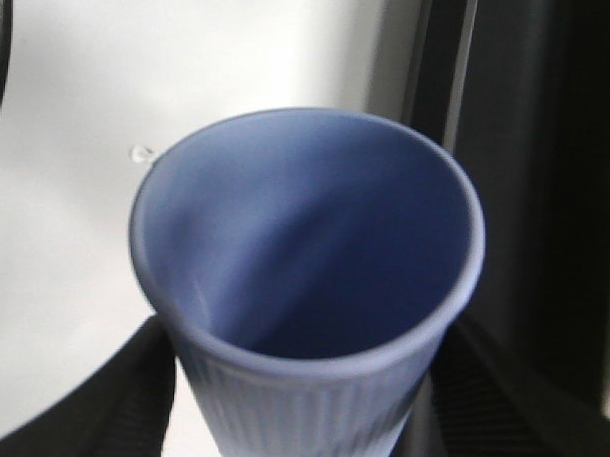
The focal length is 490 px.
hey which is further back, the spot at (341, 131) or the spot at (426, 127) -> The spot at (426, 127).
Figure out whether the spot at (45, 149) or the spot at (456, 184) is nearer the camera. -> The spot at (456, 184).
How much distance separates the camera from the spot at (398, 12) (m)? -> Around 0.359 m.
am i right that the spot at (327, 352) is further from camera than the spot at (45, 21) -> No.
